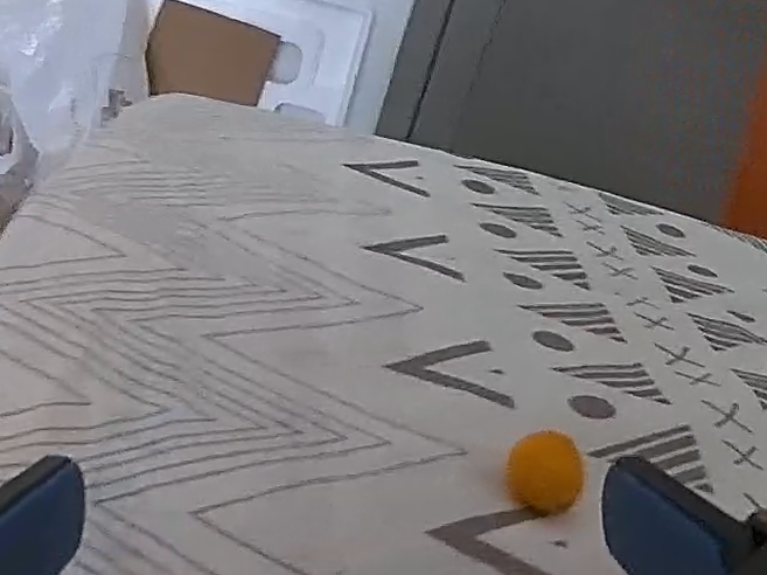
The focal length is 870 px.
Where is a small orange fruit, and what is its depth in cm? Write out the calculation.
Location: (546, 463)
Edges: (544, 430), (544, 513)
Apparent span = 513 - 430 = 83 px
True span ~ 2.5 cm
Distance from the camera = focal length * true span / apparent span = 870 * 2.5 / 83 = 26.2 cm
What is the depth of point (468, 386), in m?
0.30
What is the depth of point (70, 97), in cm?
148.0
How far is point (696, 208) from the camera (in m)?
1.83
